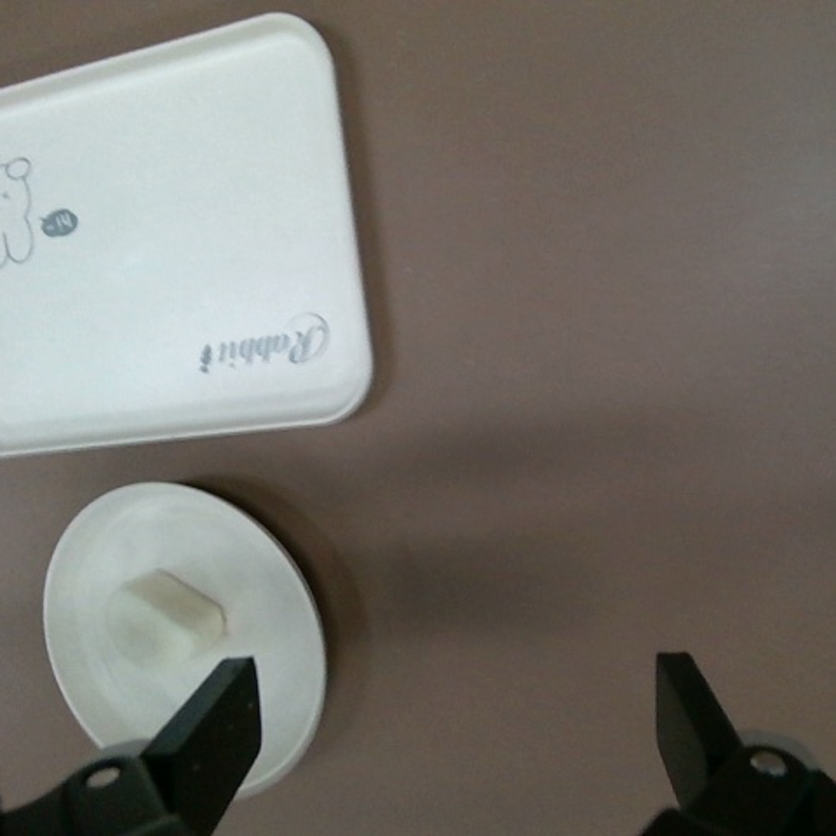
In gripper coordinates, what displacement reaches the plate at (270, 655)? left by 4.8in, down by 4.1in and forward by 8.6in
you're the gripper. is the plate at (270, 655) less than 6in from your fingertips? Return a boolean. false
